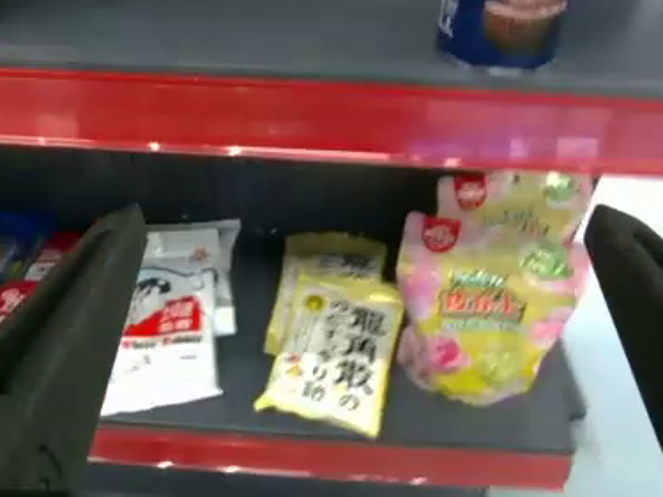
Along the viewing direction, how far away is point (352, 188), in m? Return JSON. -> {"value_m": 0.761}
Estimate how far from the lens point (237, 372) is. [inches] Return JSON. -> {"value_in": 25.9}
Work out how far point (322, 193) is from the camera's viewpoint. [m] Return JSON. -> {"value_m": 0.768}
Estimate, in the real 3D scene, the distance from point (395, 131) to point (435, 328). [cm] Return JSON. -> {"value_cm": 33.3}
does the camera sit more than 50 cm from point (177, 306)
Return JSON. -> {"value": true}
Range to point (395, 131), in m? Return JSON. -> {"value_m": 0.303}
